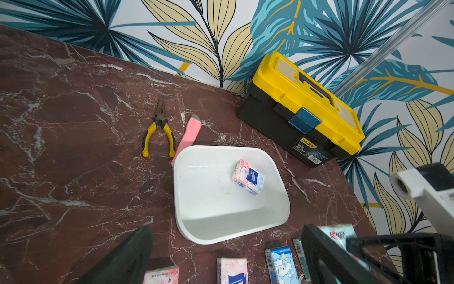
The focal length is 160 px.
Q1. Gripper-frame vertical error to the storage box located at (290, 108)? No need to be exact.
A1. down: 33 mm

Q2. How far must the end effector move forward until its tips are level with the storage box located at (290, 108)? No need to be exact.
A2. 359 mm

